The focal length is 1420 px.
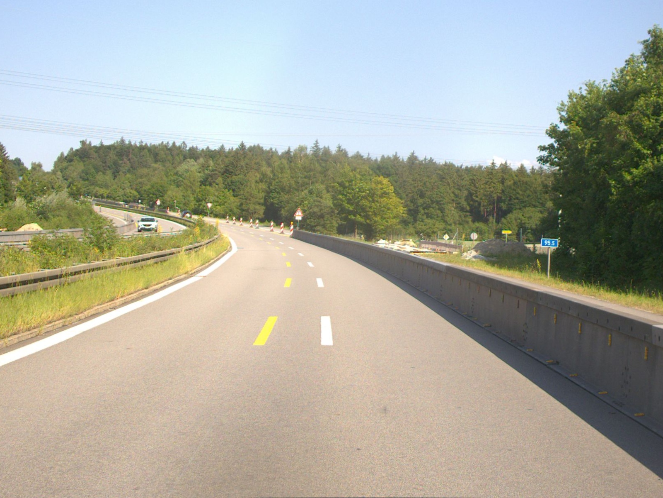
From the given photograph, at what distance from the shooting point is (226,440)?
33.2 feet

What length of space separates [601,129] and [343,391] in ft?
155

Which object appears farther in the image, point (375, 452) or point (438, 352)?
point (438, 352)

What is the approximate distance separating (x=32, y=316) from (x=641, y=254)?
38262 mm

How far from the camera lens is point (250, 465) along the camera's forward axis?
912cm

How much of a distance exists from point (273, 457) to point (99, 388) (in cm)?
441

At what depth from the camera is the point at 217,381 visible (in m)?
14.0

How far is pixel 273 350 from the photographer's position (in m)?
17.5

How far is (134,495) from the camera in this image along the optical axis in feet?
26.5

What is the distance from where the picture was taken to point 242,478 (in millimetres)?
8497

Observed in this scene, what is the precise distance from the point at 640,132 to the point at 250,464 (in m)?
40.8

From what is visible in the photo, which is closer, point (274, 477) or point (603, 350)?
point (274, 477)

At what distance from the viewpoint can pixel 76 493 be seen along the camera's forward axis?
815cm

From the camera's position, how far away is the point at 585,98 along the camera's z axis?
213 ft

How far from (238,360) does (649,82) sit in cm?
4427

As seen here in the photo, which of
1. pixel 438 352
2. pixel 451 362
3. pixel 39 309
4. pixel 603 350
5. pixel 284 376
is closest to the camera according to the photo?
pixel 603 350

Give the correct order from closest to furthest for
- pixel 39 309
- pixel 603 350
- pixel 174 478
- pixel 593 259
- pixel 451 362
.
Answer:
pixel 174 478
pixel 603 350
pixel 451 362
pixel 39 309
pixel 593 259

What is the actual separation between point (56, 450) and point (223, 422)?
1.64 m

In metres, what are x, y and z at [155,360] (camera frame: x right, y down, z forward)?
(-2.00, 1.26, 16.14)

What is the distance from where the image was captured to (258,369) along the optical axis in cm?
1516

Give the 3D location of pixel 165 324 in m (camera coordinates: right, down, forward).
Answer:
(-2.56, 1.15, 21.89)

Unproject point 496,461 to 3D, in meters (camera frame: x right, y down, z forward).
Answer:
(1.08, 1.37, 9.24)
